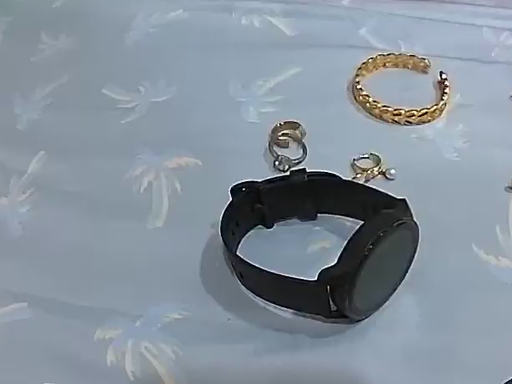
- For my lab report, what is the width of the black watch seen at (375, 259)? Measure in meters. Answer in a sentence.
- A grasp on the black watch seen at (375, 259) requires a jaw opening of about 0.082m.
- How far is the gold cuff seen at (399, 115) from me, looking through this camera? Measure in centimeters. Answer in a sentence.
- The camera sees the gold cuff seen at (399, 115) at a depth of 27.4cm.
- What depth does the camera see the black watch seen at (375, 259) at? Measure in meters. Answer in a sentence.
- The depth of the black watch seen at (375, 259) is 0.184m.
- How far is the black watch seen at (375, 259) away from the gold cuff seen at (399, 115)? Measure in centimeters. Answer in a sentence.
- Between the black watch seen at (375, 259) and the gold cuff seen at (399, 115), the distance is 12.1cm.
